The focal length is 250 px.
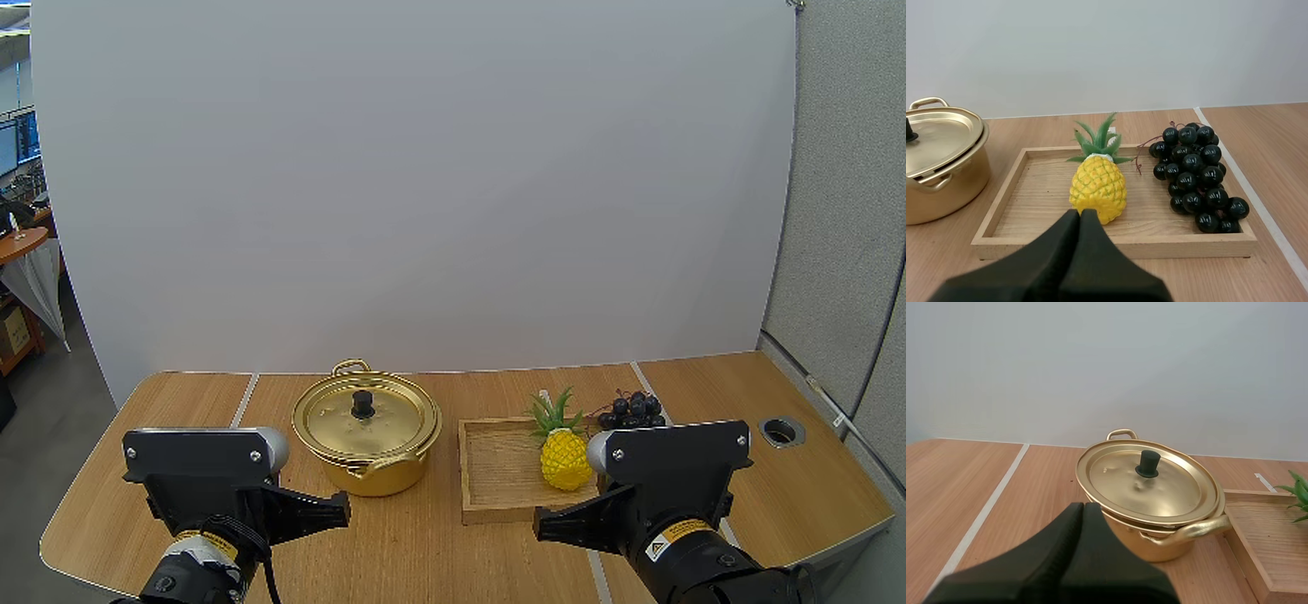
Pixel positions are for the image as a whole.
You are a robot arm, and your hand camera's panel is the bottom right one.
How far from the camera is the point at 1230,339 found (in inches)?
15.80

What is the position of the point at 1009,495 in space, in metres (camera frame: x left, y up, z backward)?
(0.144, -0.067, -0.352)

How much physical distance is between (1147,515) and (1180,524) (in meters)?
0.030

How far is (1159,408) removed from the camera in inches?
18.13

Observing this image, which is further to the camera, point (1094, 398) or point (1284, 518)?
point (1094, 398)

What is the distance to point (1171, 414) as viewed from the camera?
0.466m

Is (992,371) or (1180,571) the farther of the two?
(992,371)

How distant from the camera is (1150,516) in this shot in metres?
0.229

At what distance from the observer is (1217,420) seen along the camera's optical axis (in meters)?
0.472

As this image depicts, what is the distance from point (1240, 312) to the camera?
38.2 centimetres

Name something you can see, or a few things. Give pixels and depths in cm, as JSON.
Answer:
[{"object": "gold pot", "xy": [1156, 503], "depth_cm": 24.9}, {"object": "black knob", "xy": [1148, 464], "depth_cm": 27.8}]

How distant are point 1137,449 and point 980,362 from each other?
1.007ft

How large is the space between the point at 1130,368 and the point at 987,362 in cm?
24.5

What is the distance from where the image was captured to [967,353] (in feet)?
1.338

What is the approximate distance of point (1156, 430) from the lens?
48.2 centimetres

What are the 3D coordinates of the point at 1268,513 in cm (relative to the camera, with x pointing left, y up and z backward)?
(-22.6, -9.1, -34.6)

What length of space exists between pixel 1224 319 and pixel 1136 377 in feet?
0.538

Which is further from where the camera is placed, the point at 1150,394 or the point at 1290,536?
the point at 1150,394
